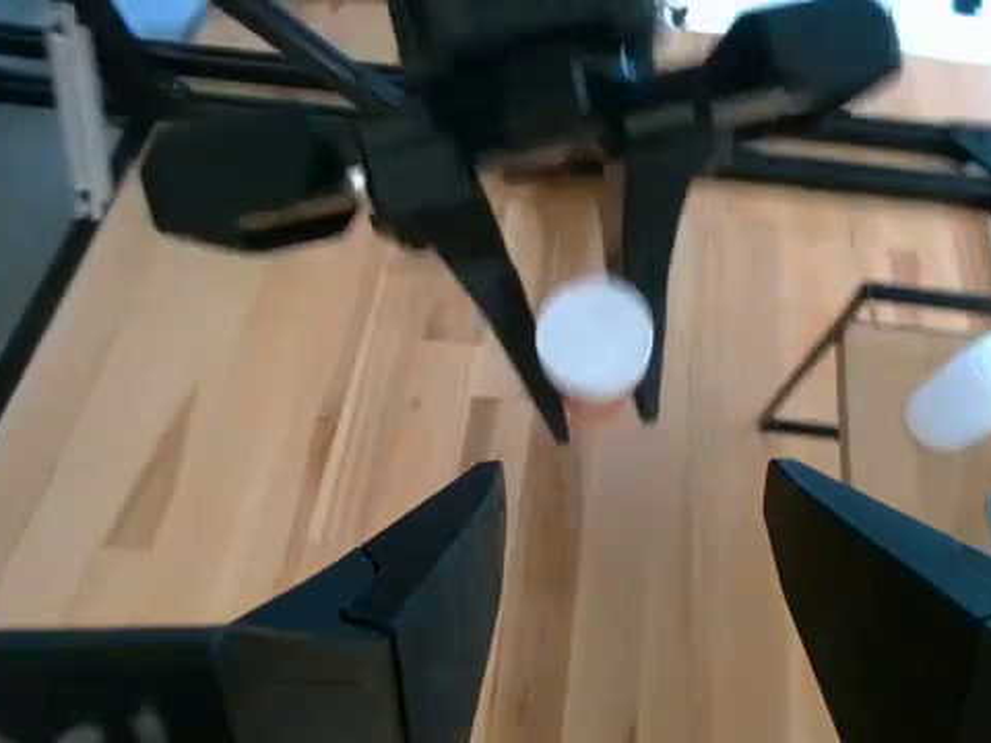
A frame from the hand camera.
Fingertips to the held bottle seen at (595,339), what's the distance in millimeters? Leave out the unit.
=> 58
